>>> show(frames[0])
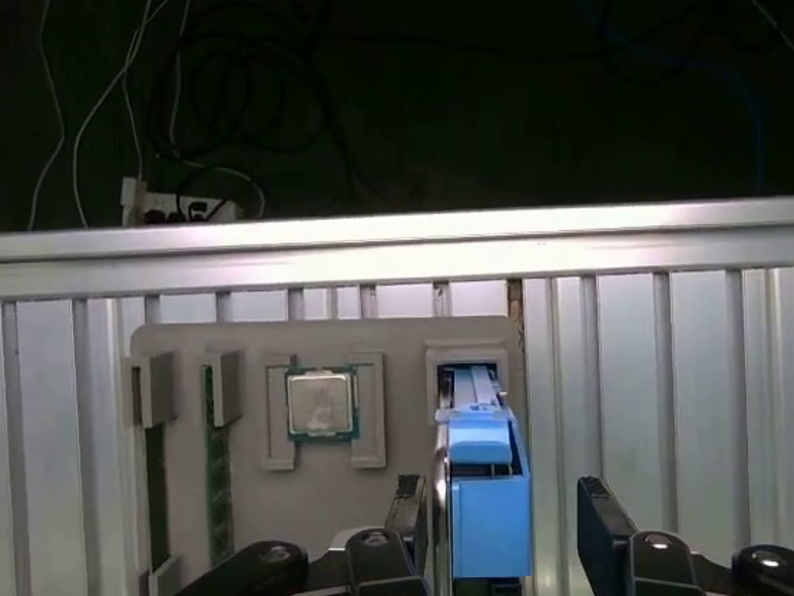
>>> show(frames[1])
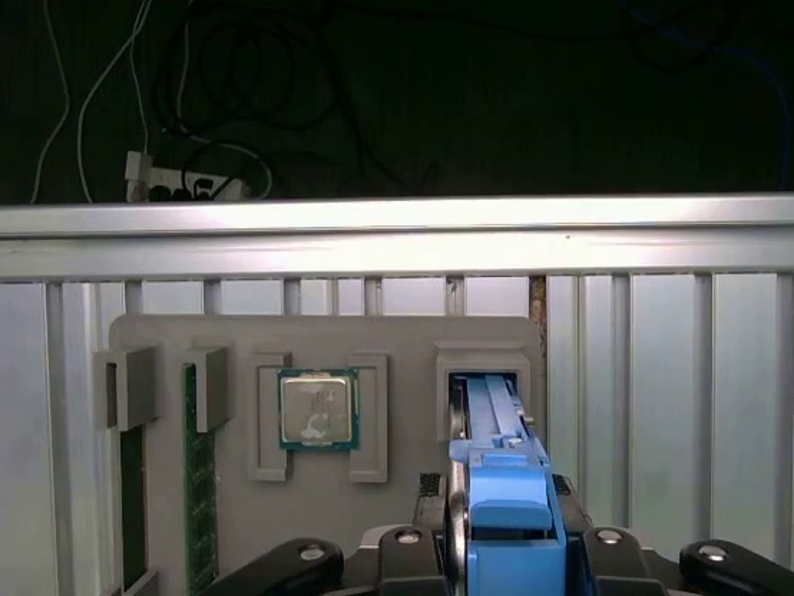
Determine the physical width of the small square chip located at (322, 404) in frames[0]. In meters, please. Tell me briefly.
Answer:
Around 0.03 m across.
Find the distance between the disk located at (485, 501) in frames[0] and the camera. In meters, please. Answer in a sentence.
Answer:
I'd say 0.15 m.
